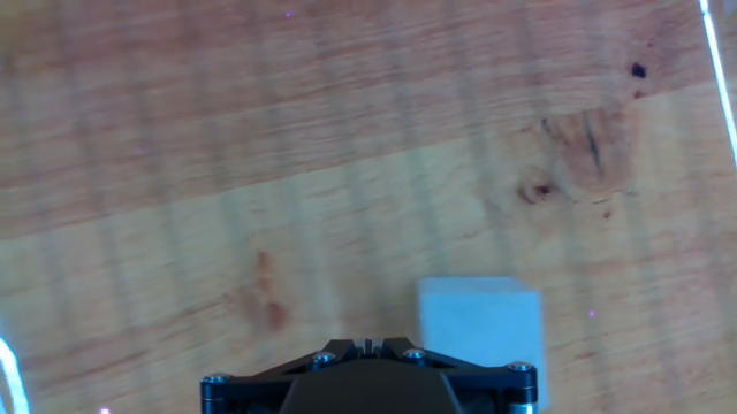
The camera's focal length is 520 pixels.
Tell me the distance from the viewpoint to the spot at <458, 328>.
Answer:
26.0 cm
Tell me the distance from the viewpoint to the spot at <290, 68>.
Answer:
32.3 cm
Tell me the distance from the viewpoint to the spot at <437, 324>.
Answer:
26.2 cm
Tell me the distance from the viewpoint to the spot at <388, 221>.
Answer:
32.2 cm
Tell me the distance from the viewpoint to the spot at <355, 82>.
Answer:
32.1 cm
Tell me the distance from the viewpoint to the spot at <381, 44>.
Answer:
32.0 cm
